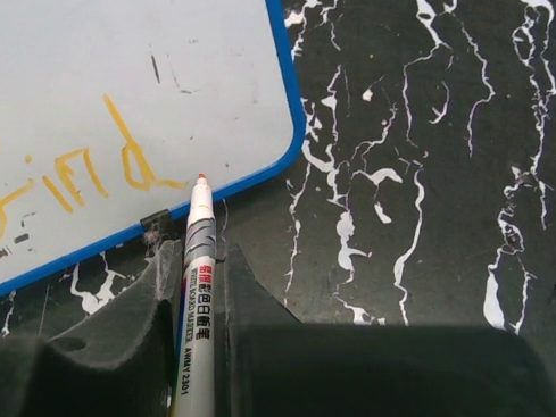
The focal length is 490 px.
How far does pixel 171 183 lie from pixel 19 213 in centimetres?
6.1

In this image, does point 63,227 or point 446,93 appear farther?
point 446,93

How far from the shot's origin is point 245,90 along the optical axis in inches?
7.79

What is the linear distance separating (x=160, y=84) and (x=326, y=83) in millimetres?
116

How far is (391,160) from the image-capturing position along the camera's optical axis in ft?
0.847

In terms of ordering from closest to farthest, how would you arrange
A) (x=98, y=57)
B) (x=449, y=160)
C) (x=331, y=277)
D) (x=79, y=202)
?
(x=98, y=57) → (x=79, y=202) → (x=331, y=277) → (x=449, y=160)

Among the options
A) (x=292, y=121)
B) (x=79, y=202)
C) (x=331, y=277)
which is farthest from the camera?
(x=331, y=277)

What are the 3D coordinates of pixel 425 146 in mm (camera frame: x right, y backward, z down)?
(75, -262, -32)

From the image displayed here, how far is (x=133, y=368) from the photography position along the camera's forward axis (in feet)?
0.135

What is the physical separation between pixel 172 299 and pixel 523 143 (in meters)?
0.229

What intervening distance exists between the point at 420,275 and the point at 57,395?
0.223 meters

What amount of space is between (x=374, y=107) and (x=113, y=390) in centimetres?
24.4

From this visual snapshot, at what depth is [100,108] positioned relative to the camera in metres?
0.178

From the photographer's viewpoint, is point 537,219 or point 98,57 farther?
point 537,219

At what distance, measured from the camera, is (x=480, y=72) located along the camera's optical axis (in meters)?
0.280

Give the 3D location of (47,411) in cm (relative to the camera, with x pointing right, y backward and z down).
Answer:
(-1.5, -3.0, 1.3)

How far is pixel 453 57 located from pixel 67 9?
0.210 meters

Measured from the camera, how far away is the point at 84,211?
0.196 m

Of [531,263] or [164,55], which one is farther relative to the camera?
[531,263]

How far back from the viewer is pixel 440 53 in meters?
0.283

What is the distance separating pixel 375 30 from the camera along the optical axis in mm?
286

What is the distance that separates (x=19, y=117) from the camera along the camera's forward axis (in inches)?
6.60

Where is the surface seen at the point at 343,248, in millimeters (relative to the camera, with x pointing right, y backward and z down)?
(31, -241, 19)
